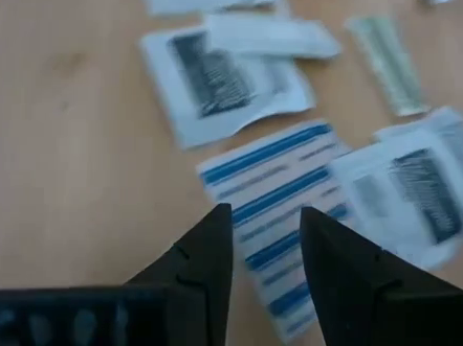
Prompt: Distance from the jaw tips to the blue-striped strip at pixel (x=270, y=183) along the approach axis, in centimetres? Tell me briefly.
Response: Looks like 2 cm.

